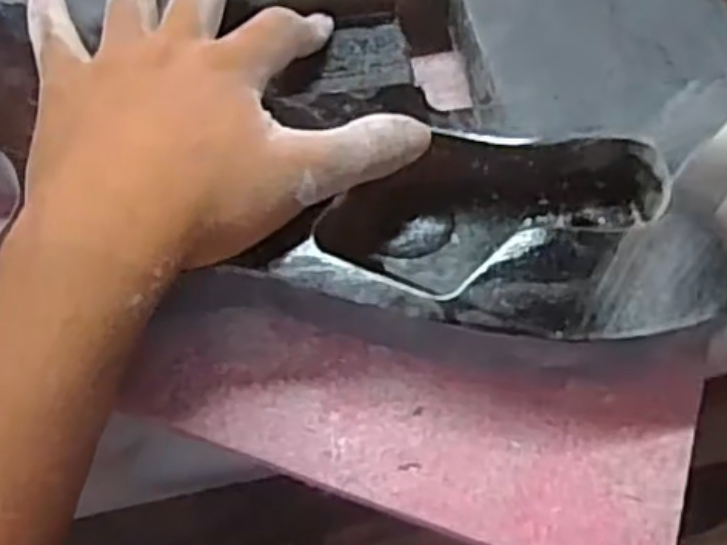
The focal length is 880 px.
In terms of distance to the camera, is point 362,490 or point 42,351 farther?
point 362,490

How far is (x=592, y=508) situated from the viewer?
322 mm

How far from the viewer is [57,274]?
0.26m

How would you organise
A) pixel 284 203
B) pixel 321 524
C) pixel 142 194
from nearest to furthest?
pixel 142 194
pixel 284 203
pixel 321 524

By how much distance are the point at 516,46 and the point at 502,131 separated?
4.4 cm

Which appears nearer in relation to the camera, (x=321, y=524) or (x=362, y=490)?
(x=362, y=490)

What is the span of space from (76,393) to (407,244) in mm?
158

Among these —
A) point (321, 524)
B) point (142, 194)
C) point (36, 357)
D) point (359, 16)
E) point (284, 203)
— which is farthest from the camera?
point (321, 524)

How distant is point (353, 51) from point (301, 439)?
0.568ft

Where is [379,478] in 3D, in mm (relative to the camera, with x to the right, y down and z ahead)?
(6, 75, 325)

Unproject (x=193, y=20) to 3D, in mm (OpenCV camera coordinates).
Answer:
(-67, -99, 339)

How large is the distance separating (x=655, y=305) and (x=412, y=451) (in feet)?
0.33

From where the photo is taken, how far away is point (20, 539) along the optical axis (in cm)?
24.3

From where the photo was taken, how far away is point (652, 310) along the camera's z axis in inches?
12.36

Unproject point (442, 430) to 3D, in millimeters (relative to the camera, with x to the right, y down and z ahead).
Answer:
(29, 59, 334)

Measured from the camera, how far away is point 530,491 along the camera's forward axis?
0.32 meters

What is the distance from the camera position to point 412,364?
347 millimetres

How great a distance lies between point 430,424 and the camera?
33.5 cm

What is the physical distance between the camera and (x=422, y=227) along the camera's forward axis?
1.205ft

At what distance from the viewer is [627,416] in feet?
1.11

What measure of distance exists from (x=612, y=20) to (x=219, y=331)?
0.689 feet

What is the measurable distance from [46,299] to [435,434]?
0.500 ft

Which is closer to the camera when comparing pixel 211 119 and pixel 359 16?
pixel 211 119
